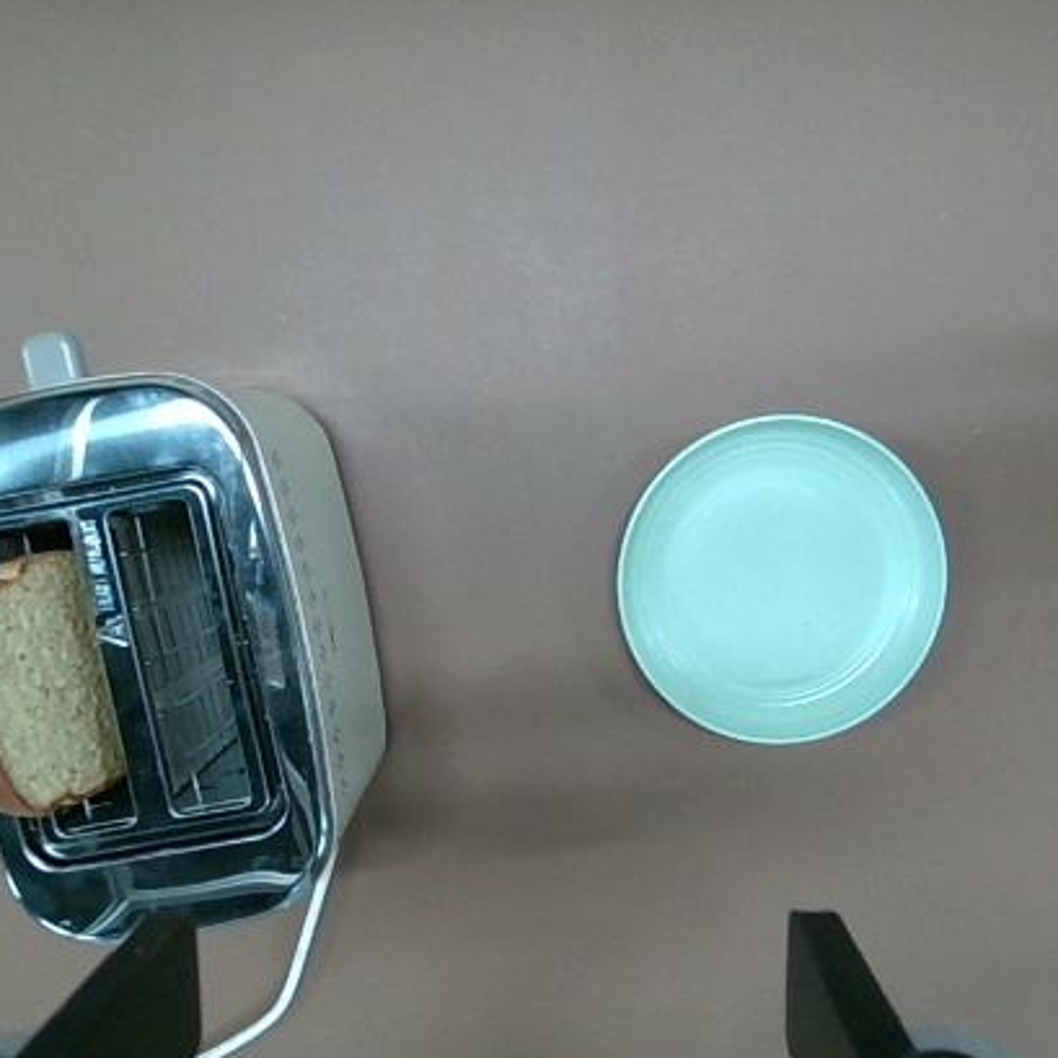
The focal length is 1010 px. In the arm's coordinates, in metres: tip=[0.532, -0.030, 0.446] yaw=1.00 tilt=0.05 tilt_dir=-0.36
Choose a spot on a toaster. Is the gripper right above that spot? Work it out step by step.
Toaster: at (192, 492)
Going straight down, the gripper lands at: (535, 556)
Error right in the picture ≈ -0.143 m
Error up in the picture ≈ 0.056 m
Picture right, in the arm's axes = (cos(yaw), sin(yaw)) = (cos(1.00), sin(1.00)) = (0.540, 0.841)
Picture up, in the arm's axes = (-sin(yaw), cos(yaw)) = (-0.841, 0.540)
Move = error right × picture right + error up × picture up = -0.143 × (0.540, 0.841) + 0.056 × (-0.841, 0.540) = (-0.124, -0.090) m
New position = tip + move = (0.532, -0.030) + (-0.124, -0.090) = (0.408, -0.120) m
Distance to move = √((-0.124)² + (-0.090)²) = 0.153 m
Lined up (within 0.02 m)? 0.153 ≥ 0.02, so no
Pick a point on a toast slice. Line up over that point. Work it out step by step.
Toast slice: at (24, 684)
Going straight down, the gripper lands at: (535, 556)
Error right in the picture ≈ -0.208 m
Error up in the picture ≈ -0.020 m
Picture right, in the arm's axes = (cos(yaw), sin(yaw)) = (cos(1.00), sin(1.00)) = (0.540, 0.841)
Picture up, in the arm's axes = (-sin(yaw), cos(yaw)) = (-0.841, 0.540)
Move = error right × picture right + error up × picture up = -0.208 × (0.540, 0.841) + (-0.020) × (-0.841, 0.540) = (-0.096, -0.186) m
New position = tip + move = (0.532, -0.030) + (-0.096, -0.186) = (0.436, -0.216) m
Distance to move = √((-0.096)² + (-0.186)²) = 0.209 m
Already lined up (within 0.02 m)? 0.209 ≥ 0.02, so no
